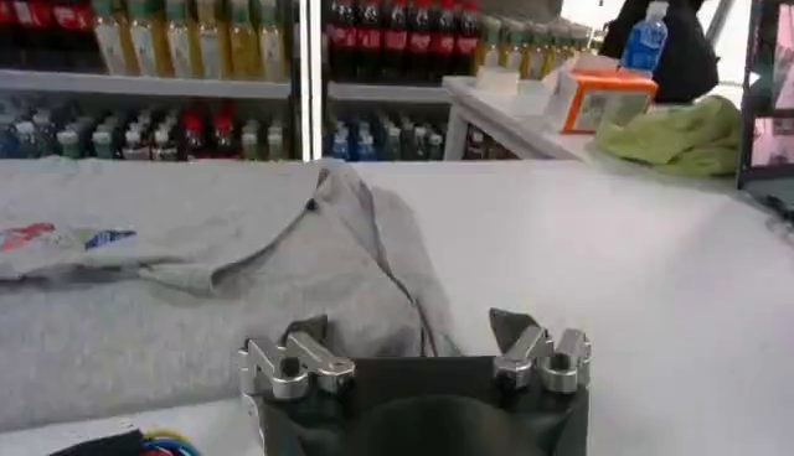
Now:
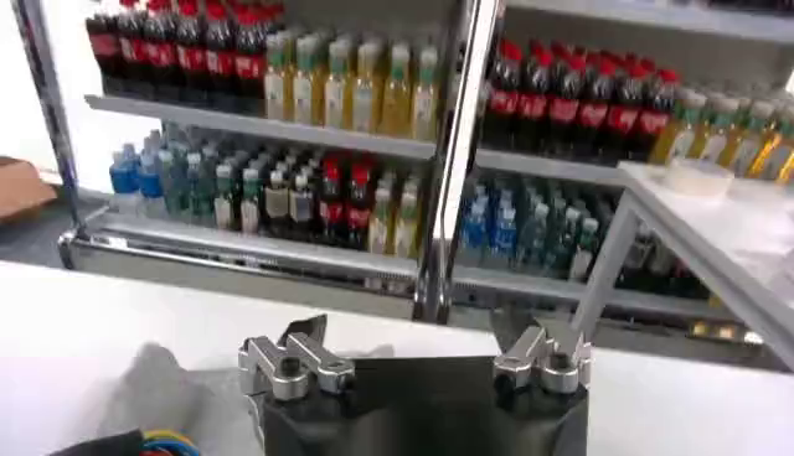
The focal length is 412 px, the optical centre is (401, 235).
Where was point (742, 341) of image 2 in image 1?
hidden
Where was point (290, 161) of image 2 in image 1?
[145, 121]
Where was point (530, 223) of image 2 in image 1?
[387, 146]
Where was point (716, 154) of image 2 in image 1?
[516, 67]
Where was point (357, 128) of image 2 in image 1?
[210, 76]
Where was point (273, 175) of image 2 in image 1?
[128, 135]
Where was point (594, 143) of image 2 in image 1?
[426, 67]
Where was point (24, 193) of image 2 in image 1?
out of view
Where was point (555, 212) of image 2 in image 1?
[405, 133]
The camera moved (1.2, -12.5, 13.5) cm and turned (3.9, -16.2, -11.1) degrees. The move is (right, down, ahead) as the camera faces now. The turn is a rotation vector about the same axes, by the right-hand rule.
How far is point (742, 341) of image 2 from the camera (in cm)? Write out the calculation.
Same point in image 1: hidden, so can't triangulate
Depth ~ 108.1 cm
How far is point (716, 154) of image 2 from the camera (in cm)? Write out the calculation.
Same point in image 1: (516, 67)
Lens distortion: small
With the camera's turn undone = (516, 67) rotated by (-3.9, 16.2, 11.1) degrees = (684, 118)
Disparity in y = 118 - 154 = -36 px
Pixels from centre = 118 - 235 = -117 px
Depth = (focal length * move down - pixels from centre * move ahead) / disparity = (412 * (-12.5) - (-117) * 13.5) / (-36) = (-5150 - (-1579.5)) / (-36) = -3570.5 / (-36) = 99.2 cm
